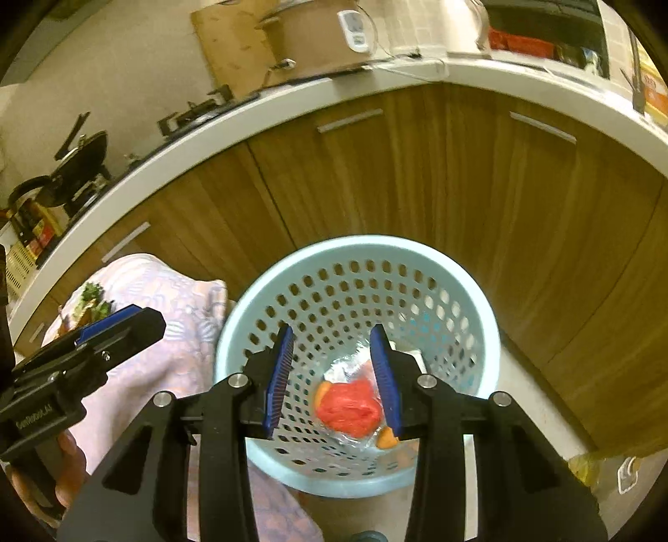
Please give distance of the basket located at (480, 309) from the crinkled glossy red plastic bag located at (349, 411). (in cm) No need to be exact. 21cm
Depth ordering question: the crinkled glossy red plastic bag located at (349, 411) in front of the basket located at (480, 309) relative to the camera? no
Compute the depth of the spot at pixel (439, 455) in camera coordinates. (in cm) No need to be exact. 5cm
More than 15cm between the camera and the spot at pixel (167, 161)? yes
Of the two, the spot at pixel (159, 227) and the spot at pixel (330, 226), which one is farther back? the spot at pixel (330, 226)
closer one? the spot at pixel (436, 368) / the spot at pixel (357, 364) the spot at pixel (436, 368)
